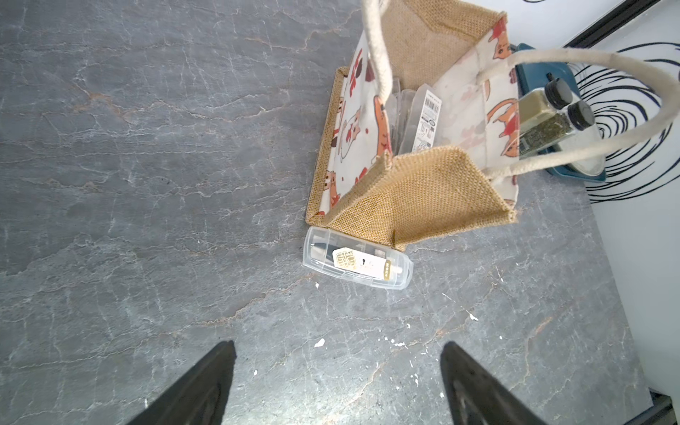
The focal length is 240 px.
**How far does the hand need to go straight ahead to be even with the bag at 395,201, in inches?**
approx. 6.8 in

**How much lateral travel brings the tool tip in line with the bag, in inches?**
2.4 in right

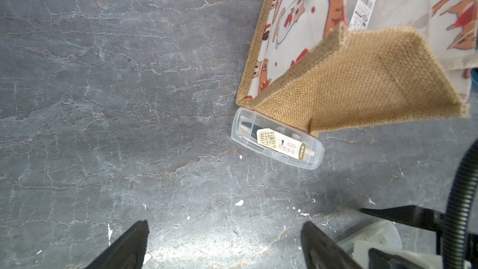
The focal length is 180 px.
**How far does the hand need to go straight ahead to be even with the canvas bag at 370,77, in inches?**
approx. 3.8 in

**How much lateral travel brings the tool tip in line with the canvas bag, in inches?**
5.1 in right

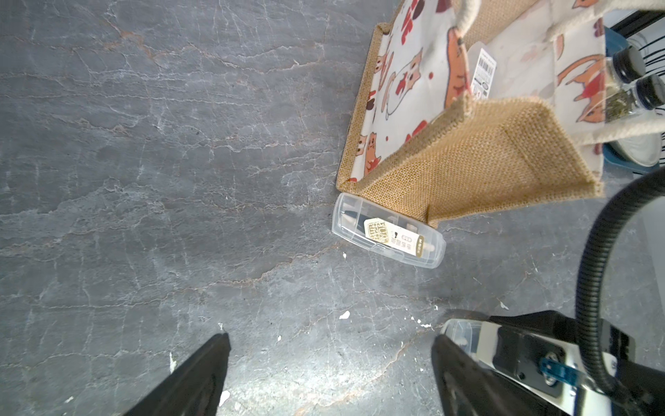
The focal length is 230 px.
**How far does the hand need to go straight ahead to be even with the canvas bag at 495,156, in inches?**
approx. 4.5 in

**How much lateral travel brings the tool tip in line with the canvas bag at 495,156, in inches?**
5.0 in right

